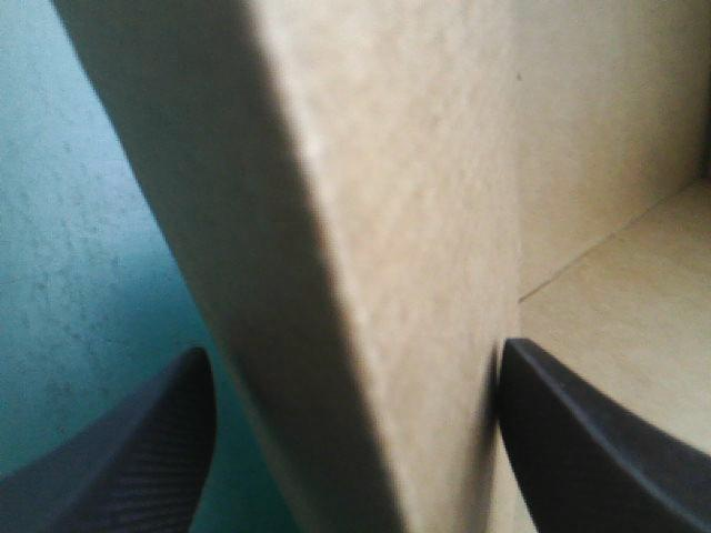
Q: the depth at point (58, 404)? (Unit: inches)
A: Approx. 11.6 in.
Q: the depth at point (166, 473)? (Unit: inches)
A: Approx. 3.6 in.
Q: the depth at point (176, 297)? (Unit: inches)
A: Approx. 13.1 in.
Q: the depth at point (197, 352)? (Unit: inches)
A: Approx. 4.4 in.
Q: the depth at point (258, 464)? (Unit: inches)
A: Approx. 12.9 in.
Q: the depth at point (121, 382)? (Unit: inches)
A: Approx. 12.2 in.
